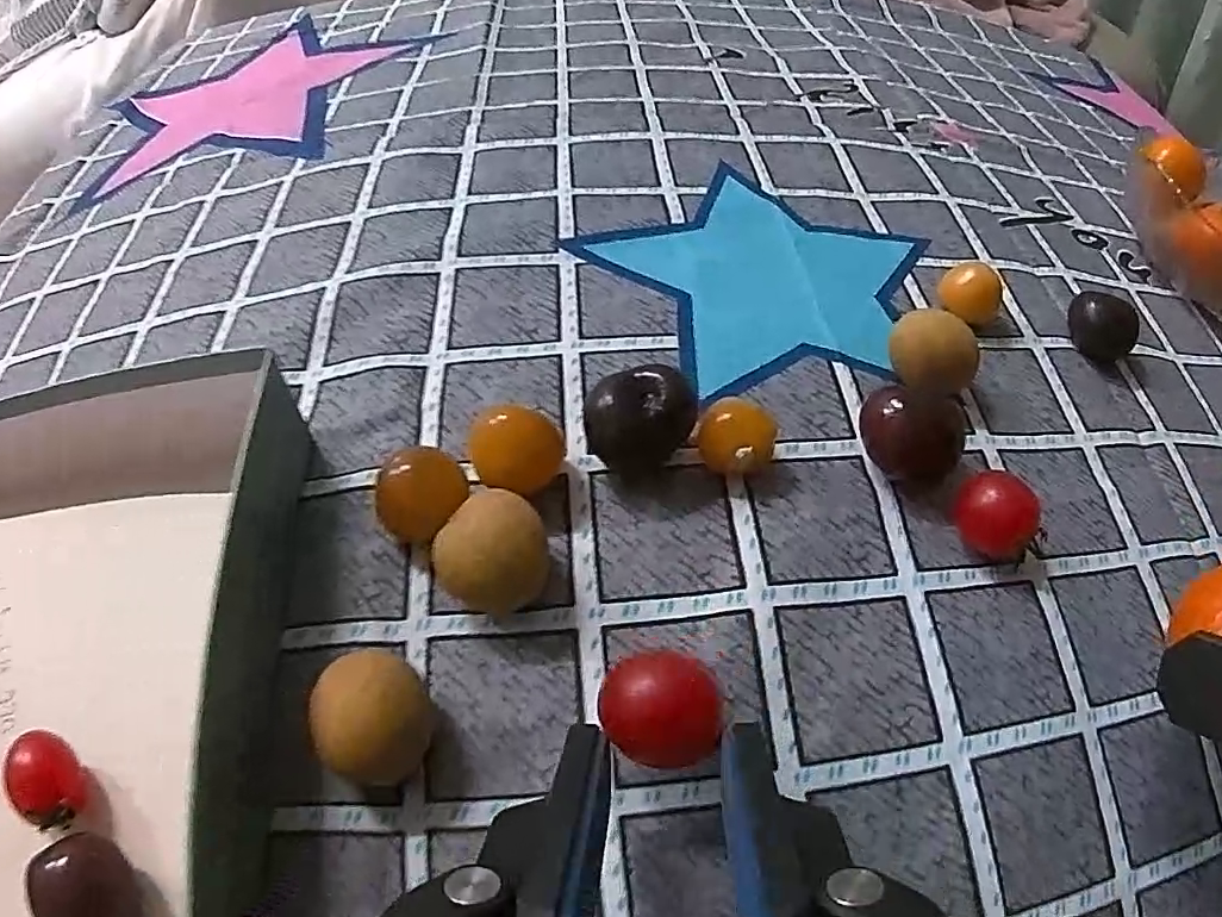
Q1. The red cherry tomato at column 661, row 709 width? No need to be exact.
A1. 2 cm or so.

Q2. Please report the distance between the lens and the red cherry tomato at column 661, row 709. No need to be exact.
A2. Its depth is about 13 cm.

